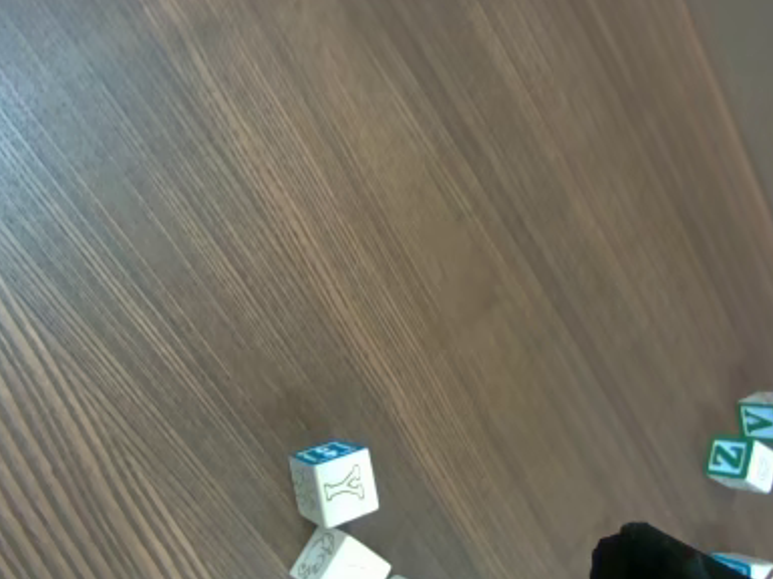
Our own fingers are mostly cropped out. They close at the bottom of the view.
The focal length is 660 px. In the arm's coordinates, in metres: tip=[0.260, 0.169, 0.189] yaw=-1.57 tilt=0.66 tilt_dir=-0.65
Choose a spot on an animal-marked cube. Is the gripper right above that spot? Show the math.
Animal-marked cube: at (333, 479)
Spot straight below the gripper: (90, 428)
Offset right in the picture ≈ 0.104 m
Offset up in the picture ≈ -0.024 m
Picture right, in the arm's axes = (cos(yaw), sin(yaw)) = (cos(-1.57), sin(-1.57)) = (0.001, -1.000)
Picture up, in the arm's axes = (-sin(yaw), cos(yaw)) = (1.000, 0.001)
Move = offset right × picture right + offset up × picture up = 0.104 × (0.001, -1.000) + (-0.024) × (1.000, 0.001) = (-0.024, -0.104) m
Goal = tip + move = (0.260, 0.169) + (-0.024, -0.104) = (0.236, 0.065) m
Length of the move = √((-0.024)² + (-0.104)²) = 0.107 m
Lined up (within 0.02 m)? 0.107 ≥ 0.02, so no
